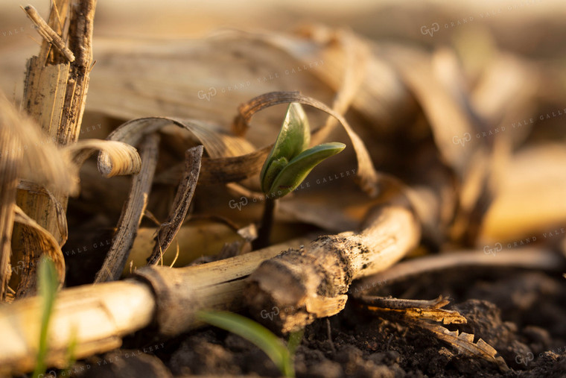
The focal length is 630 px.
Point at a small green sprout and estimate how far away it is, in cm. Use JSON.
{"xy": [289, 165], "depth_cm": 18.9}
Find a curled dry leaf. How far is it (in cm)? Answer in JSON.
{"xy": [213, 142], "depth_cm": 21.3}
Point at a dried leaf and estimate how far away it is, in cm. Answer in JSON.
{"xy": [132, 213], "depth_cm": 19.8}
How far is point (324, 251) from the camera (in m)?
0.18
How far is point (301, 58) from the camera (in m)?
0.27
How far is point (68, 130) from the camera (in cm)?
19.0
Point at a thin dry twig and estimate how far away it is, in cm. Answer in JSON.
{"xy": [179, 203], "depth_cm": 19.3}
